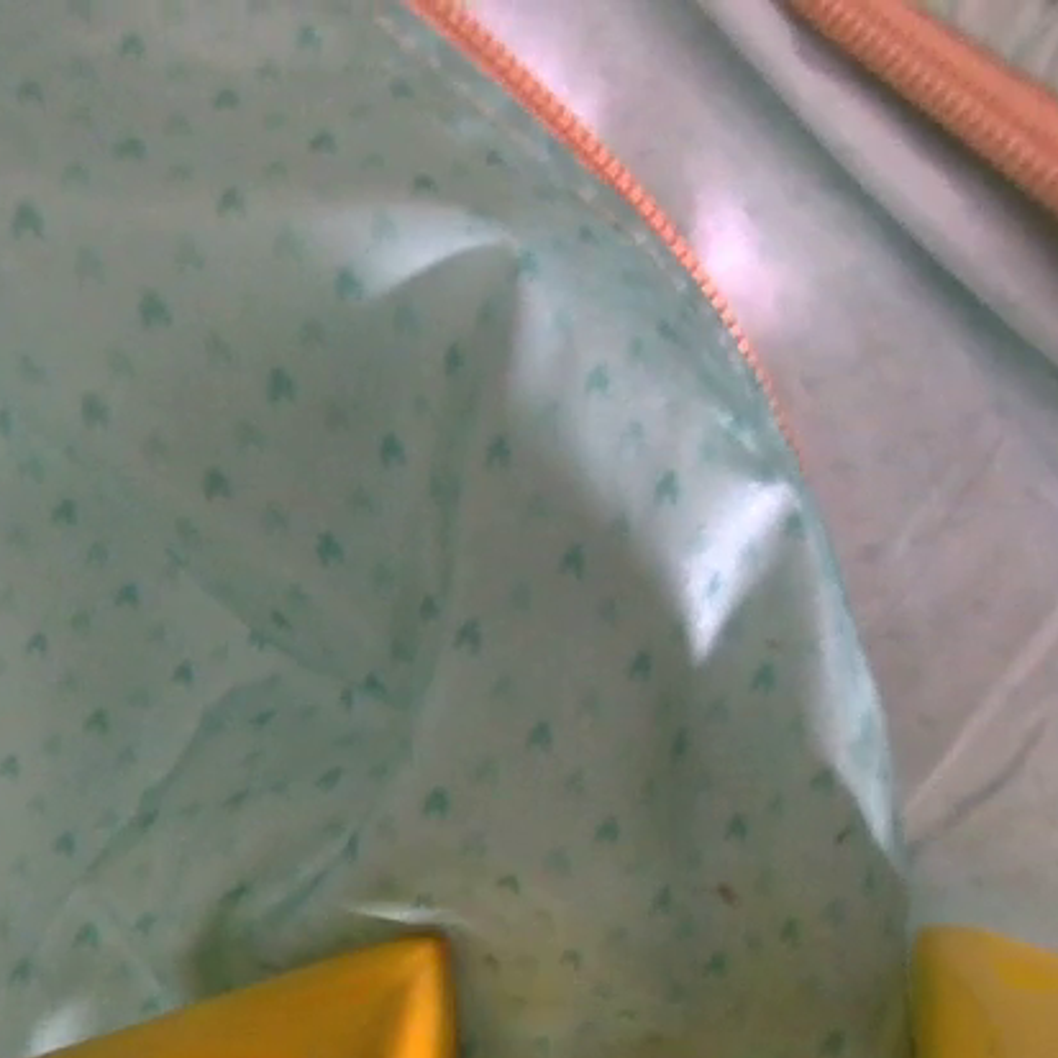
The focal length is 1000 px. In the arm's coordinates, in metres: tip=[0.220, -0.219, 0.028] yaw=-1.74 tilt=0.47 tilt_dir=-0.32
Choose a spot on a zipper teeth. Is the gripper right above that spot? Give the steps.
Zipper teeth: pixel (887, 44)
Spot straight below the gripper: (683, 981)
Error right in the picture ≈ 0.021 m
Error up in the picture ≈ 0.090 m
Picture right, in the arm's axes = (cos(yaw), sin(yaw)) = (cos(-1.74), sin(-1.74)) = (-0.168, -0.986)
Picture up, in the arm's axes = (-sin(yaw), cos(yaw)) = (0.986, -0.168)
Move = error right · picture right + error up · picture up = 0.021 · (-0.168, -0.986) + 0.090 · (0.986, -0.168) = (0.085, -0.036) m
Goal = tip + move = (0.220, -0.219) + (0.085, -0.036) = (0.305, -0.255) m
Distance to move = √(0.085² + (-0.036)²) = 0.092 m
Lined up (within 0.02 m)? 0.092 ≥ 0.02, so no
